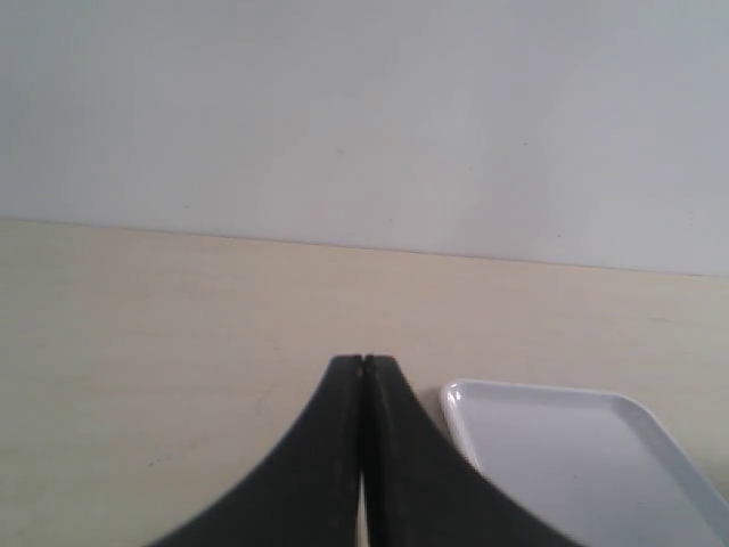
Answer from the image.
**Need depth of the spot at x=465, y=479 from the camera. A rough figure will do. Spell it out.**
seventy-four millimetres

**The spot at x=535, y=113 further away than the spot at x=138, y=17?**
yes

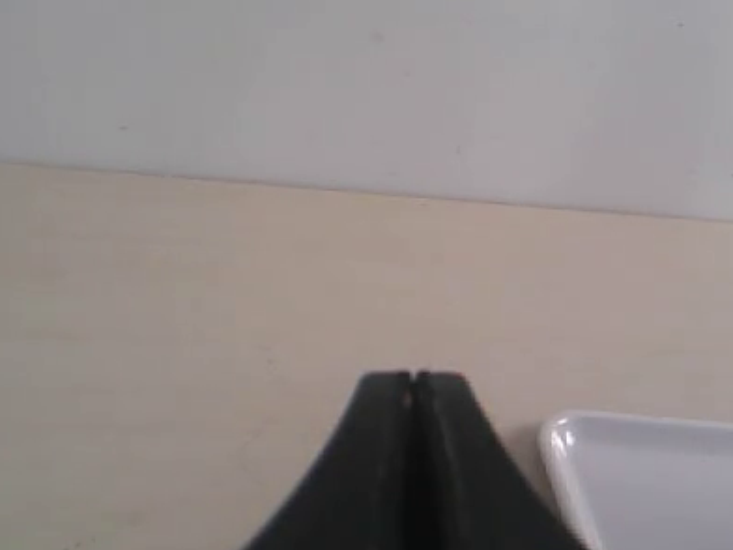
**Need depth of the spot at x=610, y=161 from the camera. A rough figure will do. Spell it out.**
seven hundred twenty-six millimetres

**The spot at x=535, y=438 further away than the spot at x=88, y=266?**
no

